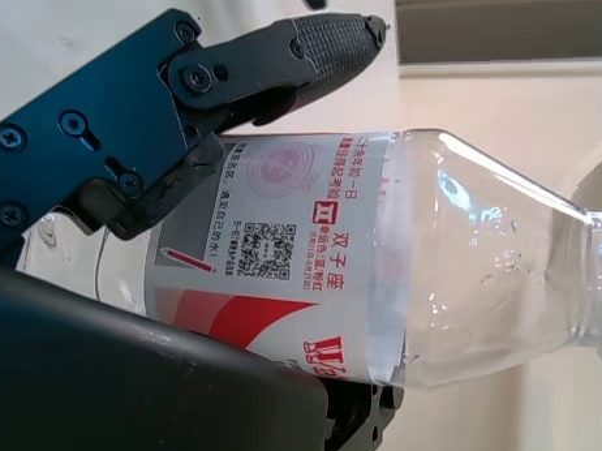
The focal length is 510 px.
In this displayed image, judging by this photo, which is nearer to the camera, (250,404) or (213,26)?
(250,404)

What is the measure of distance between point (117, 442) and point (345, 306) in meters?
0.044

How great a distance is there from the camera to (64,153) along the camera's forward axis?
7.5 cm

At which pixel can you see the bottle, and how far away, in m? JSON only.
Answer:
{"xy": [386, 275], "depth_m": 0.088}

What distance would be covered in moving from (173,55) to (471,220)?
0.058 m

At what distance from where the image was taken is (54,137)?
7.4 centimetres

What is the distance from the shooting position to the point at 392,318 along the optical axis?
0.290 feet

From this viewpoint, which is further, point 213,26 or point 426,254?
point 213,26

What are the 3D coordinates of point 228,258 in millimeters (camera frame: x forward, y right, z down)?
(95, -13, 6)

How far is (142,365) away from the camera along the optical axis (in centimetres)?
6.1

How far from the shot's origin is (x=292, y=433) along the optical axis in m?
0.081

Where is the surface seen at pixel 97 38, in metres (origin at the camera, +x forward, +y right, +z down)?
(0.265, -0.105, -0.096)

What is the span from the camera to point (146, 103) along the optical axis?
8.2 cm

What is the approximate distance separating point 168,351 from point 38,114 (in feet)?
0.130

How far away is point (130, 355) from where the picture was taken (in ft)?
0.196

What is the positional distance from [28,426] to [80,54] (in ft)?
0.799

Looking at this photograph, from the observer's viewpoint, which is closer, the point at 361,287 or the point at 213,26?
the point at 361,287

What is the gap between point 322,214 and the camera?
92 mm
